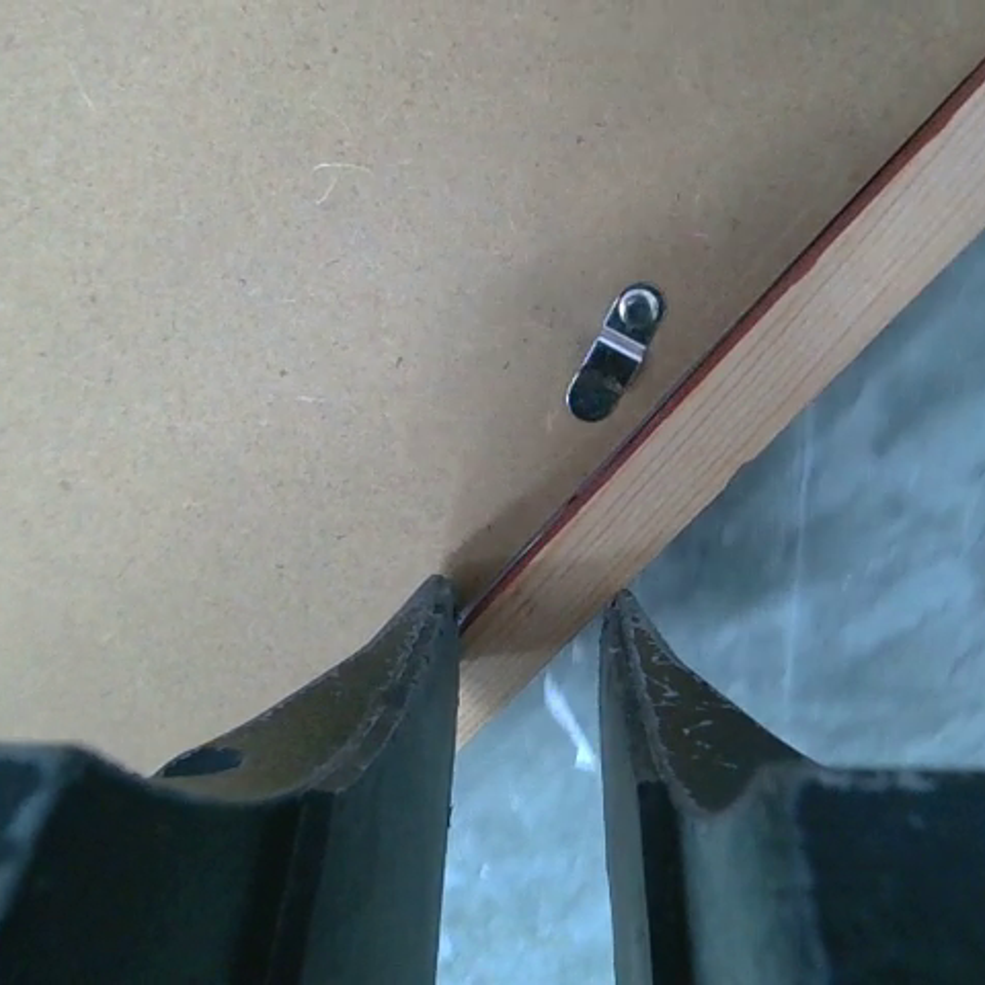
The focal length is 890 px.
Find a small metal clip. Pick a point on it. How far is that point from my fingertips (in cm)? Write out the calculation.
Where the fingertips would meet: at (537, 602), depth ≈ 14.9 cm
Small metal clip: at (616, 358), depth ≈ 14.2 cm
Ahead = object depth - fingertip depth = 14.2 - 14.9 = -0.7 cm
Right of the fingertips ≈ 1.3 cm
Down from the fingertips ≈ -4.0 cm
Distance = sqrt(ahead^2 + right^2 + down^2) = sqrt((-0.7)^2 + 1.3^2 + (-4.0)^2) = 4.3 cm
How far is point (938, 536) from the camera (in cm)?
15.7
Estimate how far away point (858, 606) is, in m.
0.16
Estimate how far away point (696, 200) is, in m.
0.13
